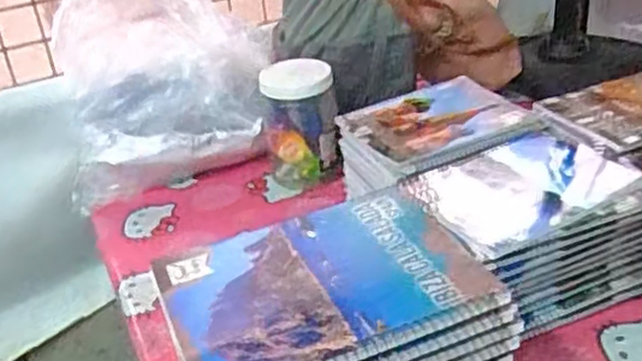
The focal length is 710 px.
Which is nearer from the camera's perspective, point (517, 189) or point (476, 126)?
point (517, 189)

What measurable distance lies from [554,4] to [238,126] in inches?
26.87

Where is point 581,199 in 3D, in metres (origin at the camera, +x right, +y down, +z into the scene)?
(0.252, 0.018, 0.695)

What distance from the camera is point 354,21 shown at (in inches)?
40.01

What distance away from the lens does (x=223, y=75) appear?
97.3 centimetres

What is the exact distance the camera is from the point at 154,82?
1.00 m

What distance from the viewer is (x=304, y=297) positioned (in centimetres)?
46.4

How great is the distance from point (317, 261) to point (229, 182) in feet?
1.74

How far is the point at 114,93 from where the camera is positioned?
100.7 centimetres

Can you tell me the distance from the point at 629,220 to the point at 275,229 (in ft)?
1.21

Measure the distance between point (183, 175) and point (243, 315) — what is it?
0.58 metres

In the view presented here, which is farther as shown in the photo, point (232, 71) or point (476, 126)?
point (232, 71)

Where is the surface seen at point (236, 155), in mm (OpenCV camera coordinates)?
(-119, -35, 997)

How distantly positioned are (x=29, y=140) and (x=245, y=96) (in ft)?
1.05

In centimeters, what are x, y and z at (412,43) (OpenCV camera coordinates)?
(13.3, -19.7, 102.9)

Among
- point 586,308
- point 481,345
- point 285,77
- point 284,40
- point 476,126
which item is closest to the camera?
point 481,345

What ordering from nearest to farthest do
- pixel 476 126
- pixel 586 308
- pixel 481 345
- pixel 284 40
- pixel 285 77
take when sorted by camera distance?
pixel 481 345 < pixel 586 308 < pixel 476 126 < pixel 285 77 < pixel 284 40

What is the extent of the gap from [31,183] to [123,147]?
0.16 metres

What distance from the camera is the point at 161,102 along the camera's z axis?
1.01 meters

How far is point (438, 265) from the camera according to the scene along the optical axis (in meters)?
0.47

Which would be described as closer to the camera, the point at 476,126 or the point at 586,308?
the point at 586,308

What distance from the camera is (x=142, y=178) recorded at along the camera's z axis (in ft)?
3.29

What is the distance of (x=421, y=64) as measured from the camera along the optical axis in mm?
1048
